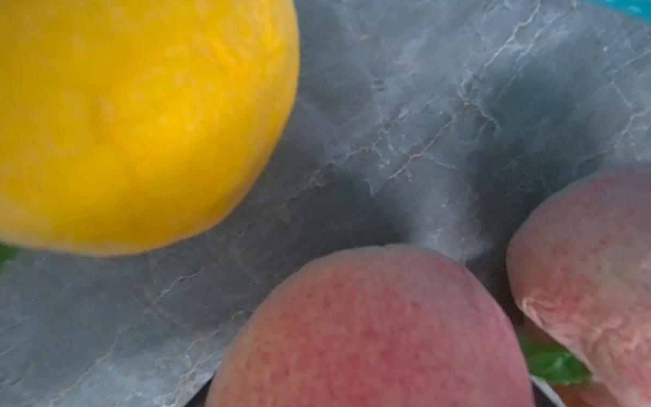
From where the picture was taken, the yellow peach at column 65, row 54 is about 4.4 centimeters away.
Measured point to point, the yellow peach at column 65, row 54 and the spot at pixel column 347, row 204 are 8.3 centimeters apart.
The distance from the spot at pixel column 536, row 108 to the spot at pixel column 146, row 300 is 13.9 centimeters.
The spot at pixel column 486, row 106 and the spot at pixel column 76, row 326 are 14.0 centimeters apart.
